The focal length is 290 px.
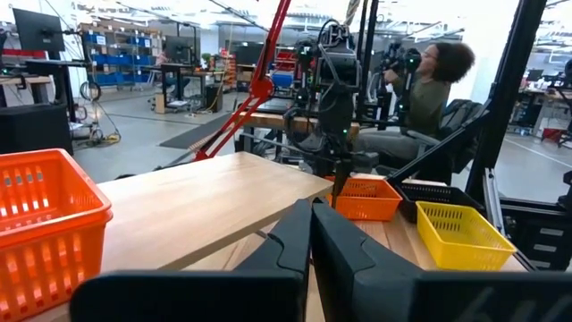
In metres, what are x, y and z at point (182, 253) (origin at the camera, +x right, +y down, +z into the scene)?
(-0.088, 0.076, 0.242)

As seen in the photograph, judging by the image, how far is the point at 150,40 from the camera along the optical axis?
15.045 feet

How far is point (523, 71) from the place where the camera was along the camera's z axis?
1.884 feet

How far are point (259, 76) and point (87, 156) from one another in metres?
3.030

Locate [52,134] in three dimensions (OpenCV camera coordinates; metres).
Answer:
(-2.292, -0.277, 2.785)

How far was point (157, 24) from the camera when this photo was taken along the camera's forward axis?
4.492 meters

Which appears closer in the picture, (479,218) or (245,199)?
(245,199)

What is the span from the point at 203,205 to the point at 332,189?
7.10 inches

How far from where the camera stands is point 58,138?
9.361ft

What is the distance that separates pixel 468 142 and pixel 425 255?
12.70 inches

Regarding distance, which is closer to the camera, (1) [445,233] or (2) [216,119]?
(1) [445,233]

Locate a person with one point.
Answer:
(429, 85)

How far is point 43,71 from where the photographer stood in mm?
3146

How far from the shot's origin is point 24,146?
8.312ft

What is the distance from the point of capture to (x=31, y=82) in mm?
2899

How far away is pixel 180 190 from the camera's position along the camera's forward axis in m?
0.355

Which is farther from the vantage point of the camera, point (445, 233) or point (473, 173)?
point (473, 173)

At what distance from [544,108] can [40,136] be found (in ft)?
21.365
